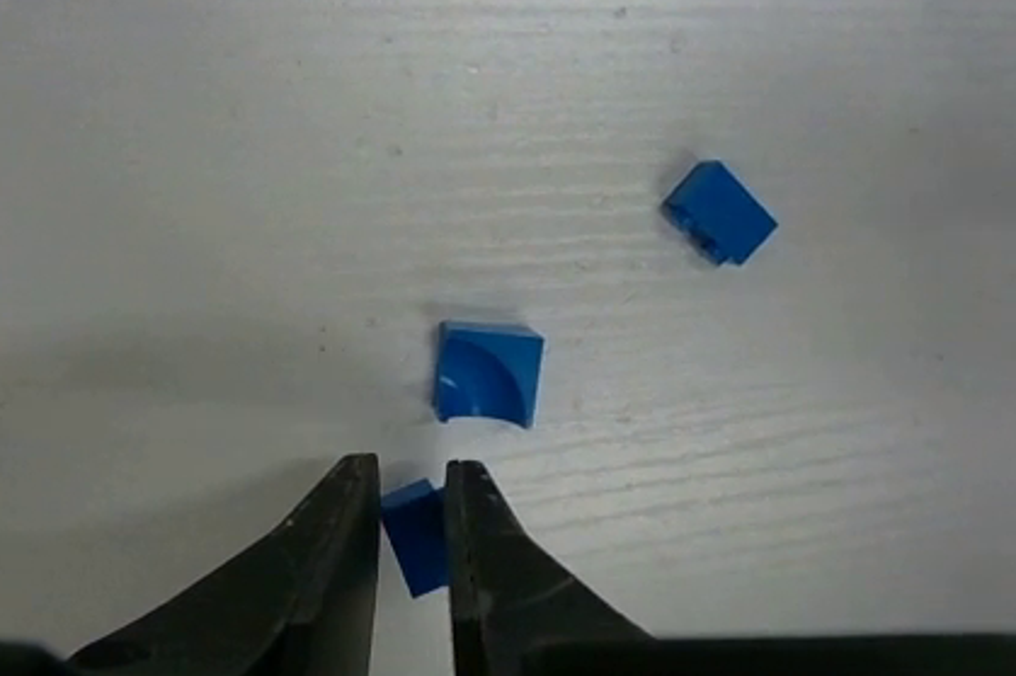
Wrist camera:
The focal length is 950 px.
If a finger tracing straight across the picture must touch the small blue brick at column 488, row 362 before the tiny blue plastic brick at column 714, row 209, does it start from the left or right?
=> left
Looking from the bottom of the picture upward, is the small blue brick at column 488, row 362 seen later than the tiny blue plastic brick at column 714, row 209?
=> no
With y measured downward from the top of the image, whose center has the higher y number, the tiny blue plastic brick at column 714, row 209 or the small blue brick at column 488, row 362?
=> the small blue brick
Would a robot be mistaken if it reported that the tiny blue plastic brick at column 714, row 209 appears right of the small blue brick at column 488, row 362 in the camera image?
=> no
